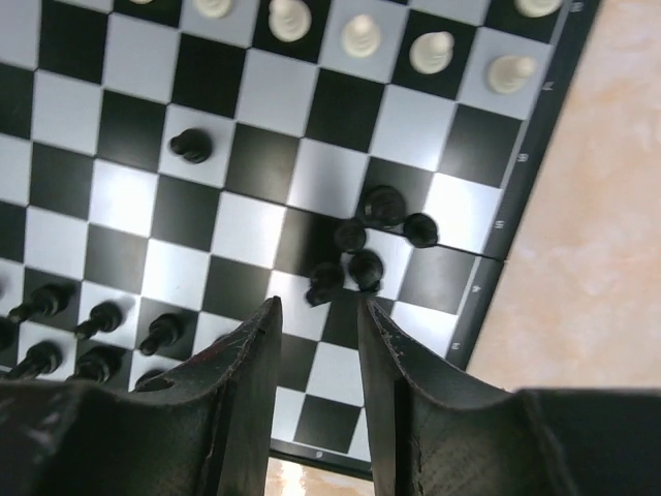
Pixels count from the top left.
> For someone facing the lens head-on, which arm, left or right, would have to reach across their body to touch the board seen at [106, 216]? Answer in JSON.
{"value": "left"}
> Would cropping away the right half of the photo leave the black pawn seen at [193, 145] in it? Answer in JSON.
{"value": "yes"}
